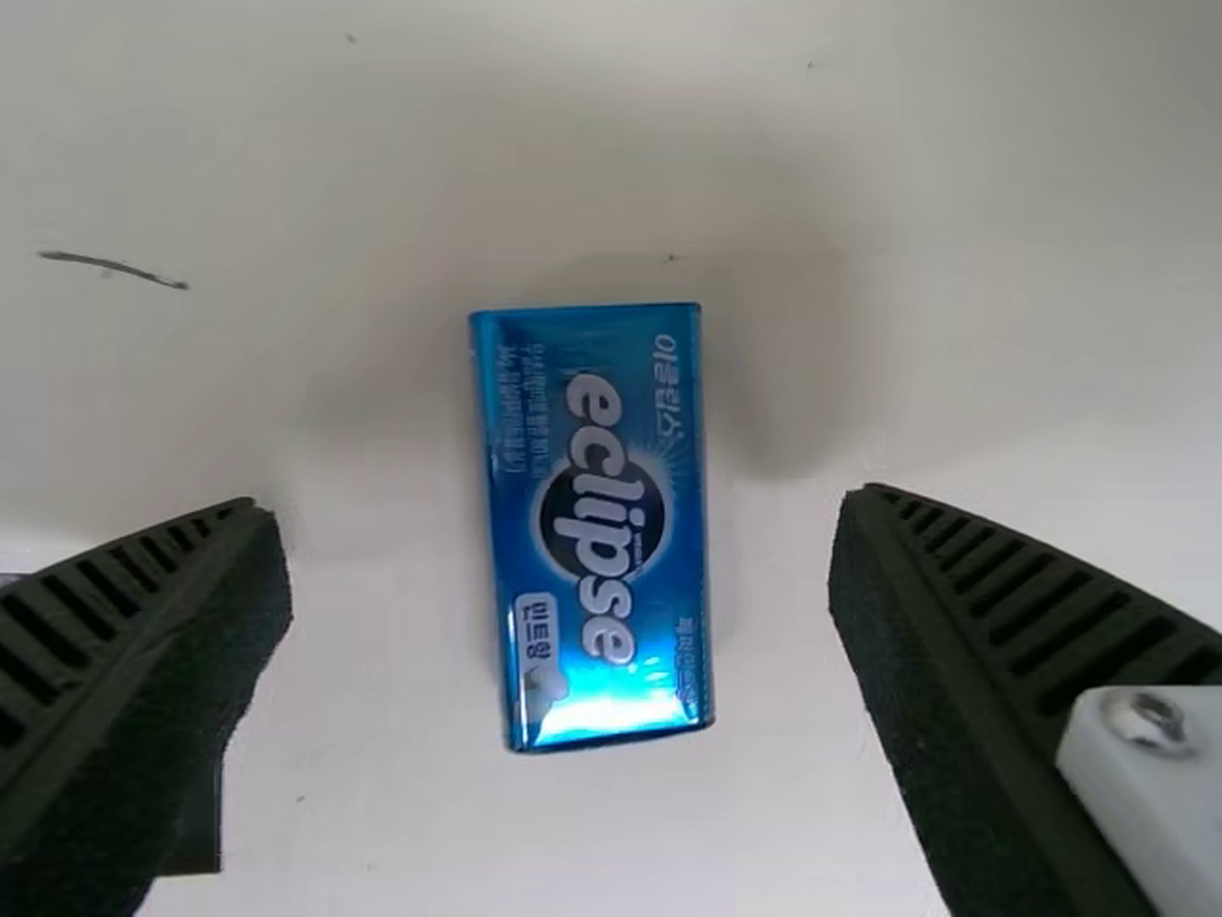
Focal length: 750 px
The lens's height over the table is 0.137m.
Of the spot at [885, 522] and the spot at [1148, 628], the spot at [885, 522] is lower.
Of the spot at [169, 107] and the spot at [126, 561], the spot at [126, 561] is higher.
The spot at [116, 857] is 0.064m above the table.
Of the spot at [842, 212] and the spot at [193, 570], the spot at [842, 212] is lower.
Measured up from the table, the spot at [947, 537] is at 0.049m.
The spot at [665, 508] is 0.018m above the table.
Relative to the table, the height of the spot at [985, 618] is 0.066m.
